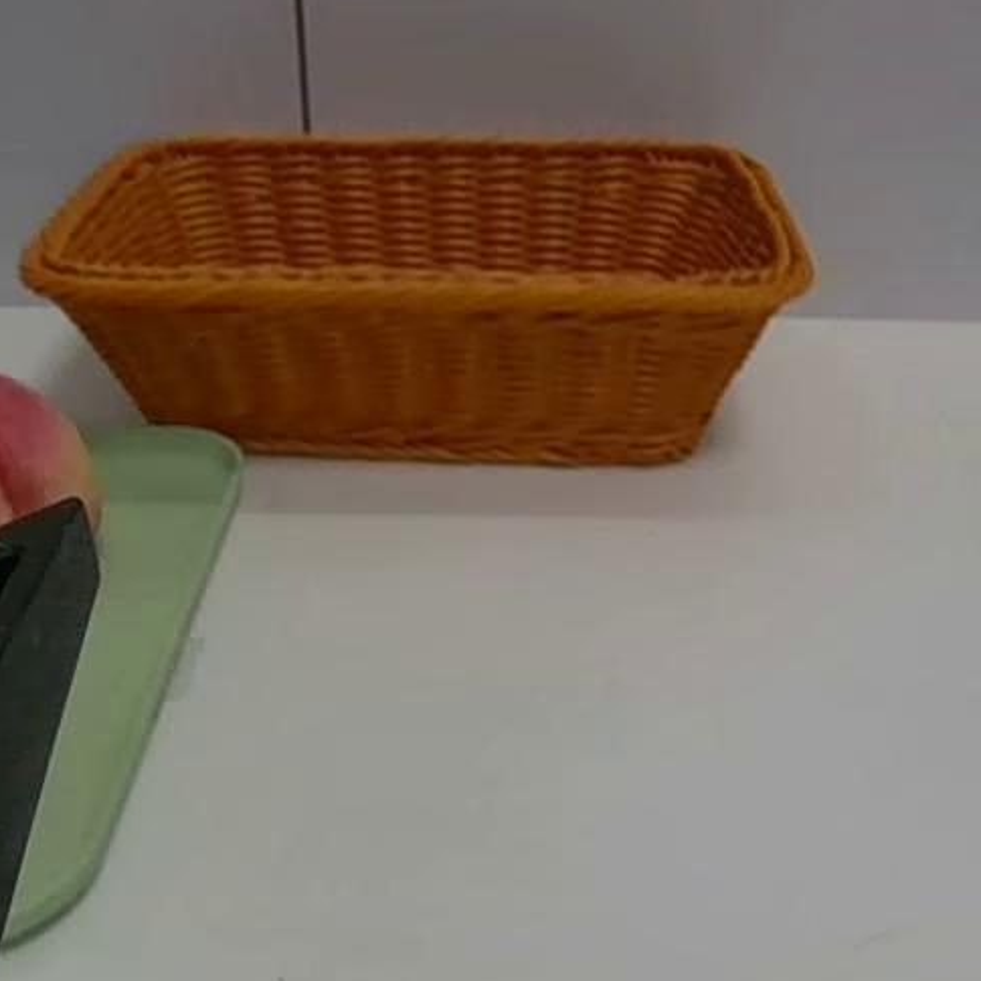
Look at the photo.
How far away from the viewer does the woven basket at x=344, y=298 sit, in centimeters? 45.8 cm or so.
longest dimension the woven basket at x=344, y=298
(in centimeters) I'd guess 25.7 cm.
